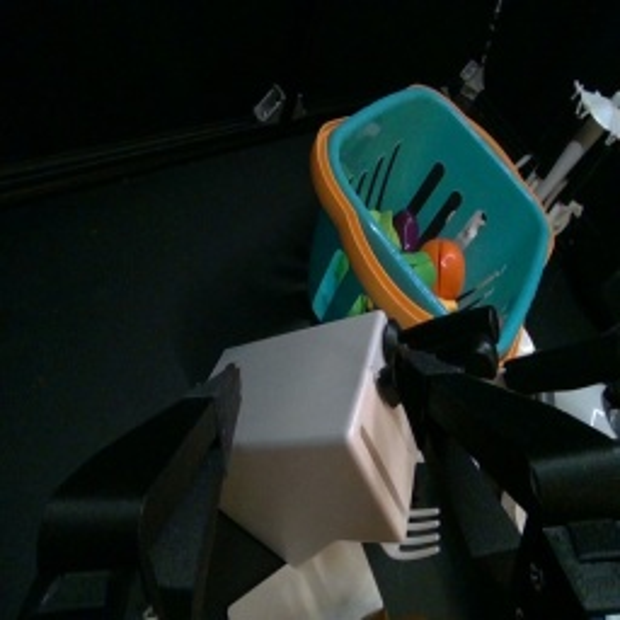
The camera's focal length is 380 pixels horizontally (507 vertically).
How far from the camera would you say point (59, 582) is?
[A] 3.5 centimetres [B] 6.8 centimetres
[B]

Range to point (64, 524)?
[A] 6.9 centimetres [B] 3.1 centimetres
[A]

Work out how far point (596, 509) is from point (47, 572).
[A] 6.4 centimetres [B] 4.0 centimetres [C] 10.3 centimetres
[C]

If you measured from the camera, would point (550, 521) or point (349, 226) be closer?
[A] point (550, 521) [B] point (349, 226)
[A]

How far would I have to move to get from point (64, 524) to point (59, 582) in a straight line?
0.8 centimetres

